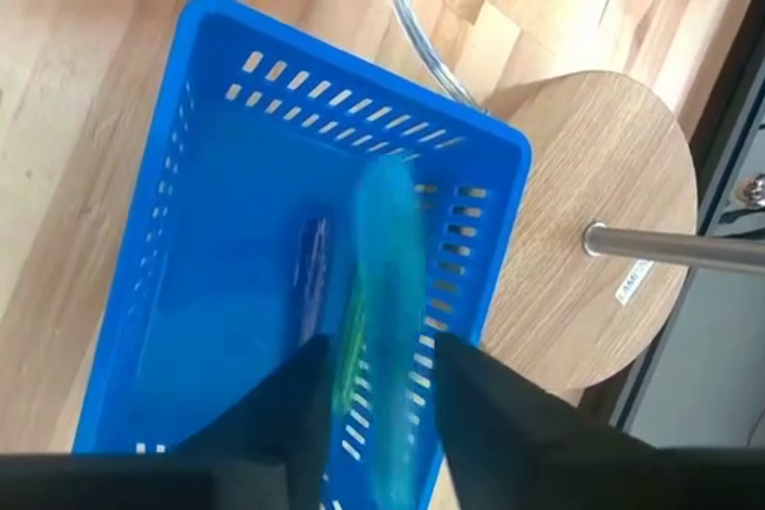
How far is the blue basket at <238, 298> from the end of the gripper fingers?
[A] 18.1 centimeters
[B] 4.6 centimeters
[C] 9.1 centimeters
C
